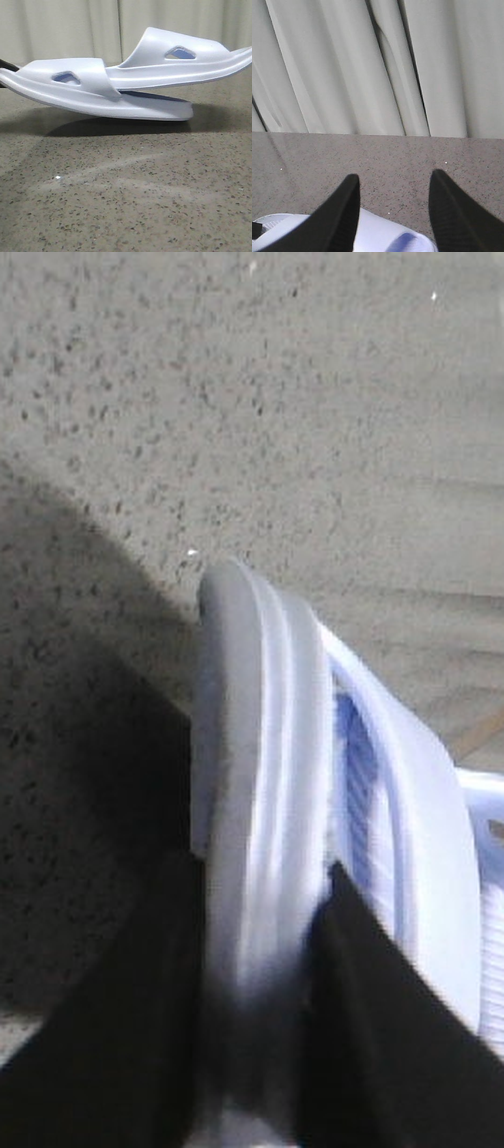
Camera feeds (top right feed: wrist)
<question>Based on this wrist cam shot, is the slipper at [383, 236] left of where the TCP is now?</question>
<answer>Yep</answer>
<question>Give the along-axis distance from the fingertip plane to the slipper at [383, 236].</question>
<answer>About 13.4 centimeters along the axis.</answer>
